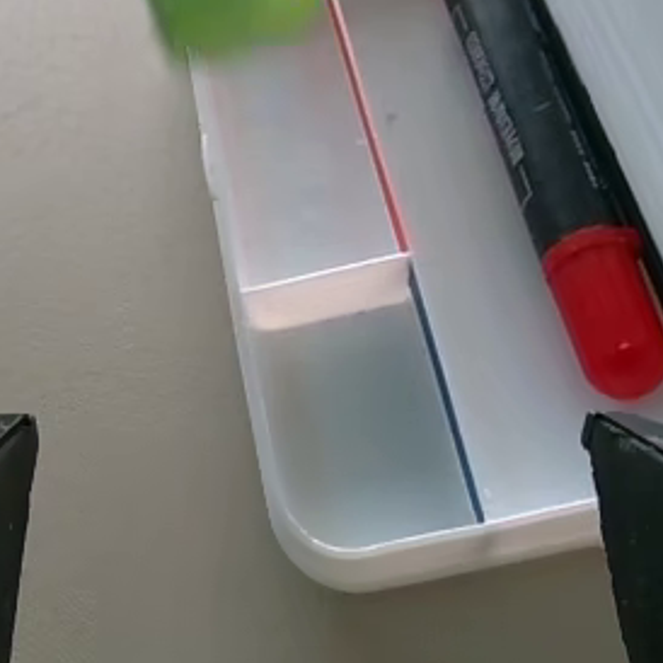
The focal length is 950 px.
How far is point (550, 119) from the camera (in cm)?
20.3
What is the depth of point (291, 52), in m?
0.250
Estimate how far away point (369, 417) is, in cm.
19.2
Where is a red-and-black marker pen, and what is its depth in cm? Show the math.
Pixel: (586, 250)
Edges: (511, 183), (588, 155)
Size in pixels = √((588 - 511)² + (183 - 155)²) = 82 px
True size ≈ 1.6 cm
Depth = focal length × true size / size in pixels = 950 × 1.6 / 82 = 18.5 cm
